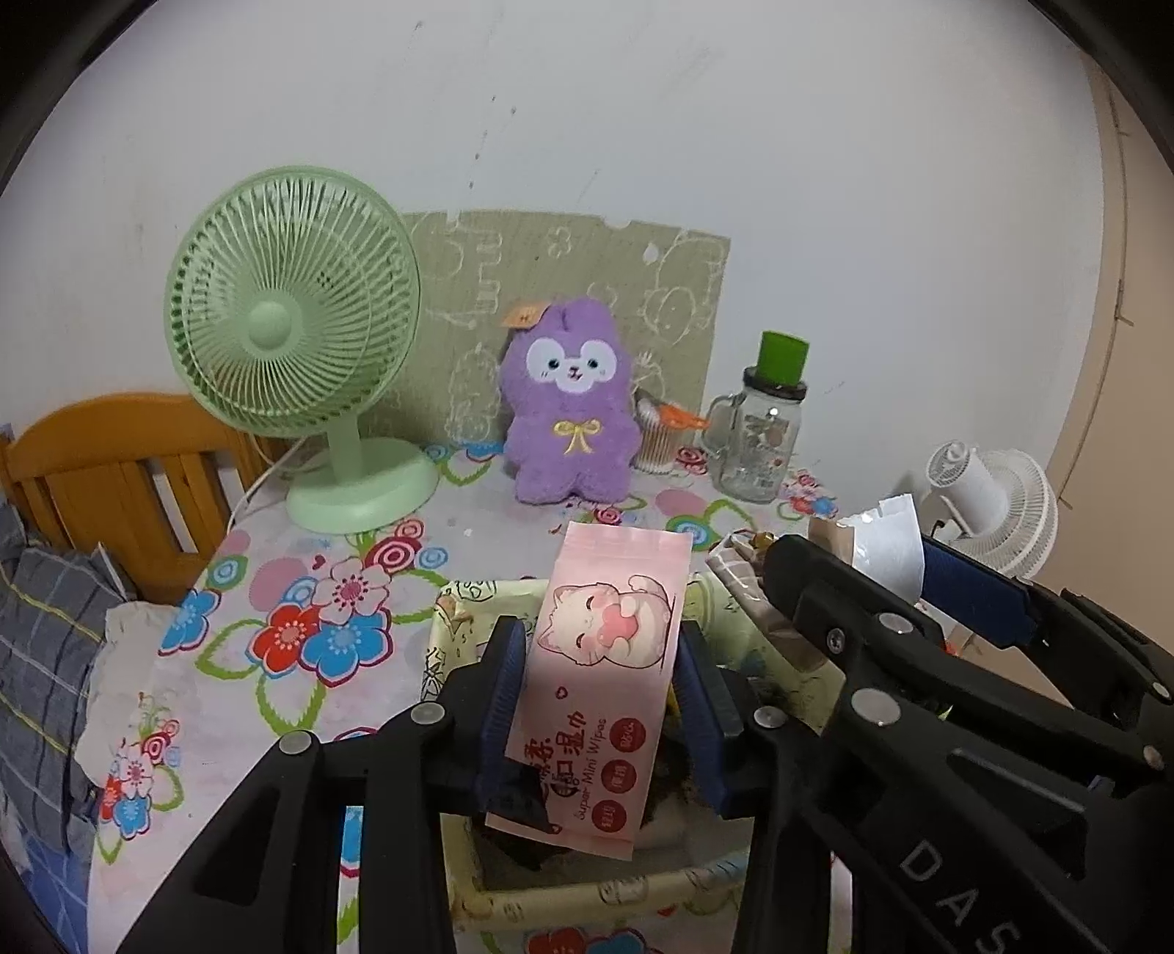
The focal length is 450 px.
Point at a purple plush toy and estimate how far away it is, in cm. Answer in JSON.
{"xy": [571, 412], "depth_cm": 42.3}
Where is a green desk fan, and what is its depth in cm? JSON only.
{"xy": [293, 331], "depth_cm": 23.9}
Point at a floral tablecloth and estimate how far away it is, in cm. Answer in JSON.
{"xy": [307, 588], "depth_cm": 32.0}
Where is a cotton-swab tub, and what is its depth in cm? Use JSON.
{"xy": [657, 441], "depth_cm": 50.0}
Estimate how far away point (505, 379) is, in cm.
44.3
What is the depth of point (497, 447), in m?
0.54
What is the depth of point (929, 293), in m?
0.50
